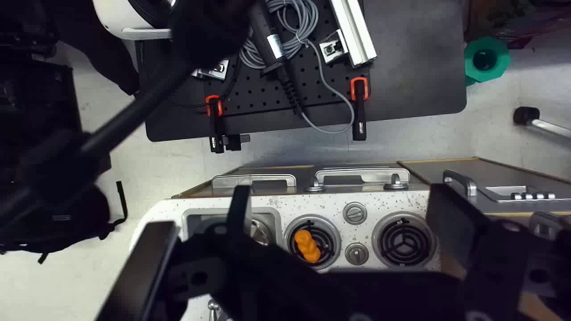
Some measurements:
Operator: Out of the dark table at [410, 80] and point [97, 266], which one is the farther away?
(a) the dark table at [410, 80] (b) point [97, 266]
Robot: (b) point [97, 266]
Operator: Out of point [253, 170] and the pot at [259, 231], which one is the farther away?
(a) point [253, 170] (b) the pot at [259, 231]
Robot: (a) point [253, 170]
Operator: Out of point [430, 167] and point [41, 116], which one is the farther away?
(a) point [430, 167] (b) point [41, 116]
Robot: (b) point [41, 116]
